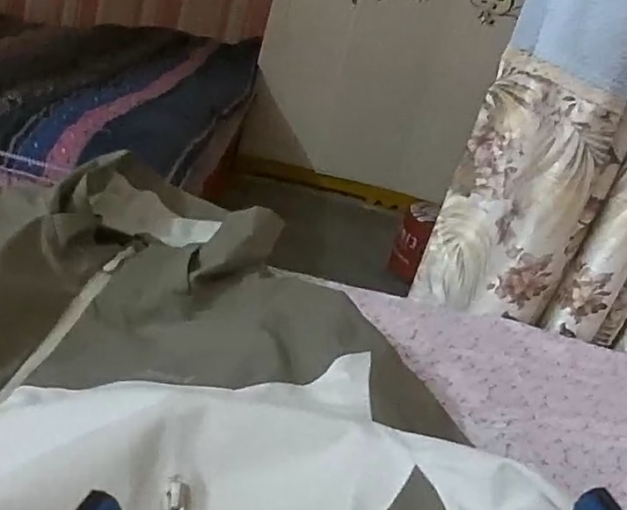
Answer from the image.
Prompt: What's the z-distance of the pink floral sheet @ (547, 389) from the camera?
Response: 0.406 metres

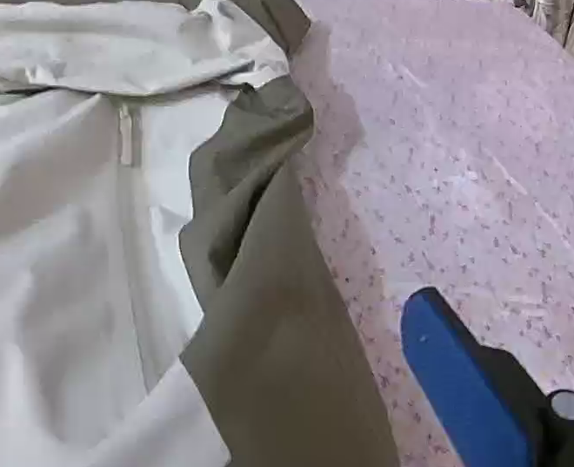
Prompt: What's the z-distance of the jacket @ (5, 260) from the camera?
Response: 0.229 metres

